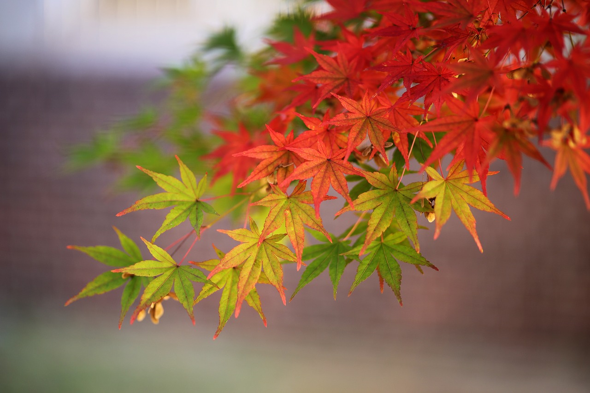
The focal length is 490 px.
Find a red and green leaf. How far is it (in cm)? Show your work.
Location: (255, 261)
Edges: (236, 315), (267, 237)
Size in pixels = √((267 - 236)² + (315 - 237)²) = 84 px
Actual size ≈ 4.3 cm
Distance from the camera = focal length · actual size / size in pixels = 490 · 4.3 / 84 = 25.1 cm
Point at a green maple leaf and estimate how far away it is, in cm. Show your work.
Location: (176, 198)
Edges: (117, 214), (212, 206)
Size in pixels = √((212 - 117)² + (214 - 206)²) = 95 px
Actual size ≈ 5.3 cm
Distance from the camera = focal length · actual size / size in pixels = 490 · 5.3 / 95 = 27.3 cm
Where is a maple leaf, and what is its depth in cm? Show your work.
Location: (165, 279)
Edges: (111, 270), (214, 284)
Size in pixels = √((214 - 111)² + (284 - 270)²) = 104 px
Actual size ≈ 5.5 cm
Distance from the camera = focal length · actual size / size in pixels = 490 · 5.5 / 104 = 25.9 cm
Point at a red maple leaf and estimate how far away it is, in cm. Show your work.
Location: (458, 132)
Edges: (421, 170), (478, 105)
Size in pixels = √((478 - 421)² + (170 - 105)²) = 86 px
Actual size ≈ 4.0 cm
Distance from the camera = focal length · actual size / size in pixels = 490 · 4.0 / 86 = 22.8 cm
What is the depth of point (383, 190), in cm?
24.9
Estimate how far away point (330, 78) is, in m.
0.279
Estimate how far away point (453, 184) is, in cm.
24.3
